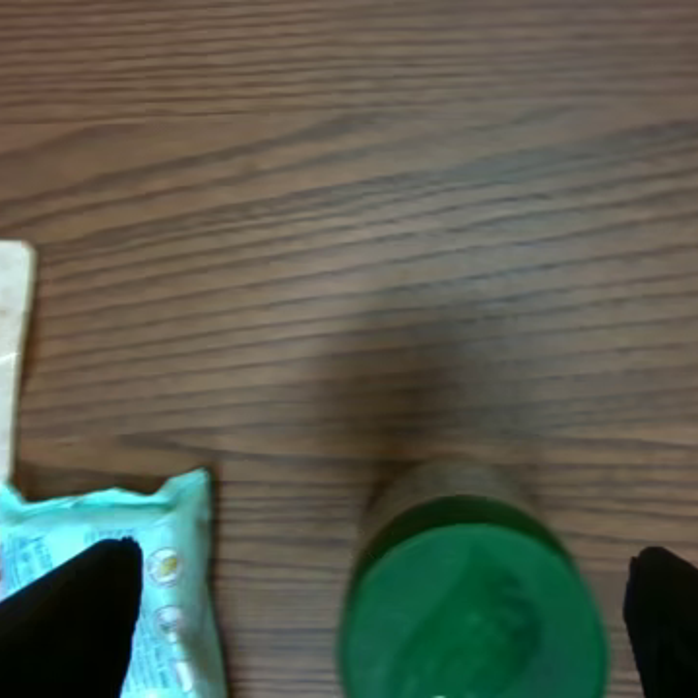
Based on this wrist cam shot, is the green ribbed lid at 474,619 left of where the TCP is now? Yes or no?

No.

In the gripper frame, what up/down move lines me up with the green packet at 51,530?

8 centimetres down.

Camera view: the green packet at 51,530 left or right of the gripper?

Left.

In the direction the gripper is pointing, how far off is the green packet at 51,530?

10 centimetres.

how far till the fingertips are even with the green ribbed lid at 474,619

3 centimetres.

